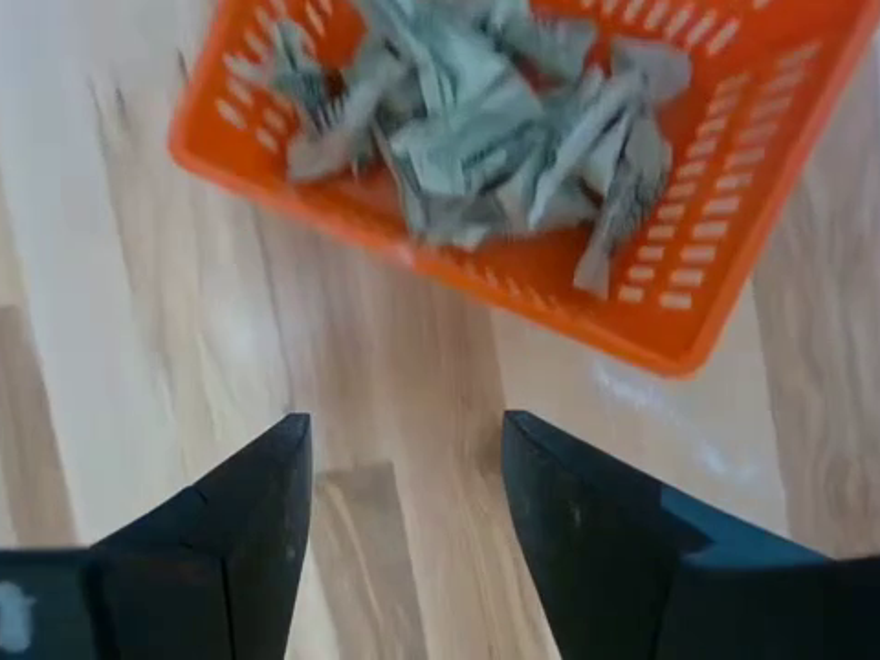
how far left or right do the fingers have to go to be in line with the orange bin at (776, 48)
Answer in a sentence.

My estimate is 107 mm to the right.

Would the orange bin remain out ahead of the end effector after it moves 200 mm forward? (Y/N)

N

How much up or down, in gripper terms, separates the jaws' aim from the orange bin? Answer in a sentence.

You need 75 mm up.

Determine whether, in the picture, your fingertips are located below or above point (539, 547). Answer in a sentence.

In the picture, the fingertips are above point (539, 547).

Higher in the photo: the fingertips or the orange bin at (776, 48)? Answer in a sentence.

The orange bin at (776, 48) is higher in the photo.

